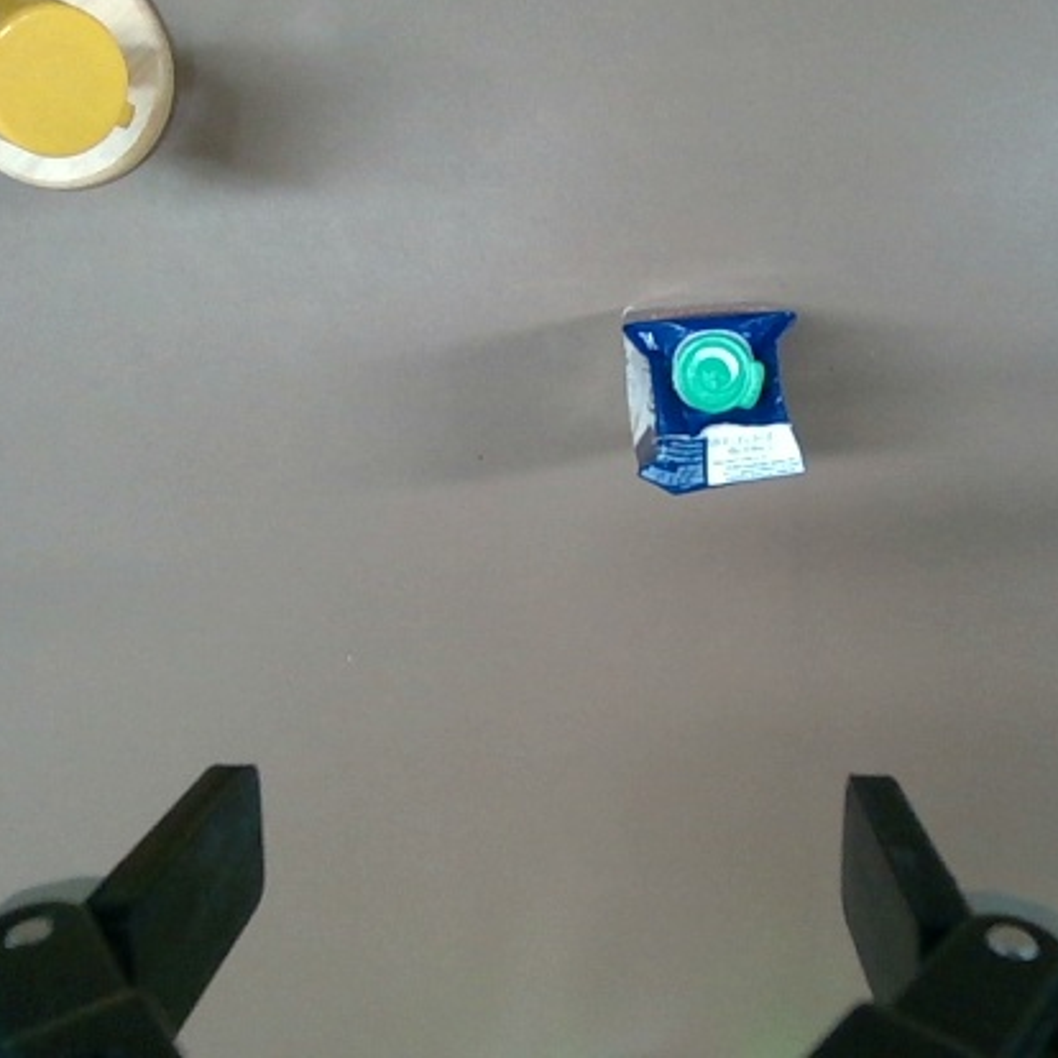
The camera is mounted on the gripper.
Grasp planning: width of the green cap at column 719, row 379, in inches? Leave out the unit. 1.4
